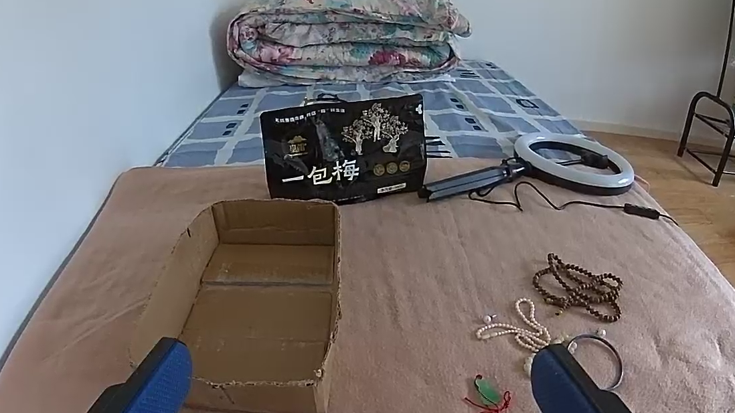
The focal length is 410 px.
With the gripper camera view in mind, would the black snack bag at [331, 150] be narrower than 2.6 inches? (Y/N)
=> N.
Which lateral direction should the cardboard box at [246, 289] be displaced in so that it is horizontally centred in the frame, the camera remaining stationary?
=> Right.
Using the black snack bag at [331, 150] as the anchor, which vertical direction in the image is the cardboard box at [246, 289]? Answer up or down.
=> Down.
